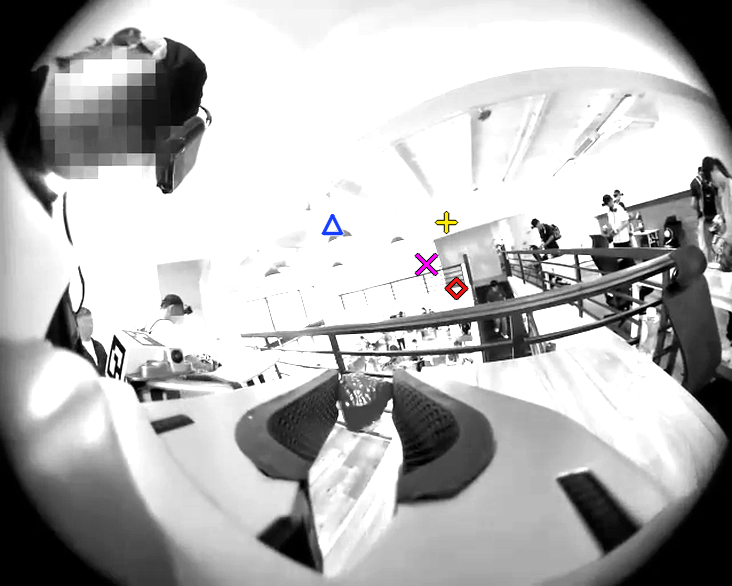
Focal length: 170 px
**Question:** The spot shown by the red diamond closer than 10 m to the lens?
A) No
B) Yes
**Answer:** B

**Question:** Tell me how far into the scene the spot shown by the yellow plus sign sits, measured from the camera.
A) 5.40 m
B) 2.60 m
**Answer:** A

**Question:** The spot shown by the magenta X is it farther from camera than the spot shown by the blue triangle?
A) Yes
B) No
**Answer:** A

